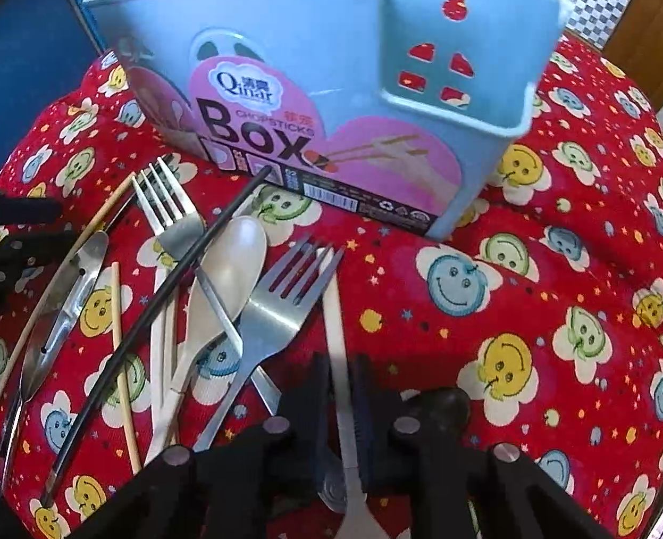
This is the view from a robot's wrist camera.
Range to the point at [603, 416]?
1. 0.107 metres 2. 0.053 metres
1. 0.107 metres
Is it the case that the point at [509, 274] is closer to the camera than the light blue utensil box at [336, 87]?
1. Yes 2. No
2. No
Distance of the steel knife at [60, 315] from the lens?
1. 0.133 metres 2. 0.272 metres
1. 0.133 metres
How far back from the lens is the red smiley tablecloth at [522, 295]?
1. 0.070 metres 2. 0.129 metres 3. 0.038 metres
2. 0.129 metres
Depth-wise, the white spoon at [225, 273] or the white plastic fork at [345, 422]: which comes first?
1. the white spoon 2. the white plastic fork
2. the white plastic fork
